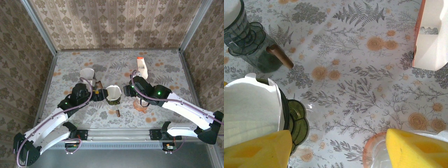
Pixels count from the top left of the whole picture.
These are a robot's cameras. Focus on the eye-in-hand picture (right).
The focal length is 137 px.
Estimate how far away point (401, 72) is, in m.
0.34
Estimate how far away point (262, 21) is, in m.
0.47
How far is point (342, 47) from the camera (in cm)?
38.6
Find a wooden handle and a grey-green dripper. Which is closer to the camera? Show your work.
Wooden handle: pixel (281, 57), depth ≈ 32.5 cm
Grey-green dripper: pixel (248, 39), depth ≈ 29.1 cm
Depths: 29.1 < 32.5
Closer: grey-green dripper
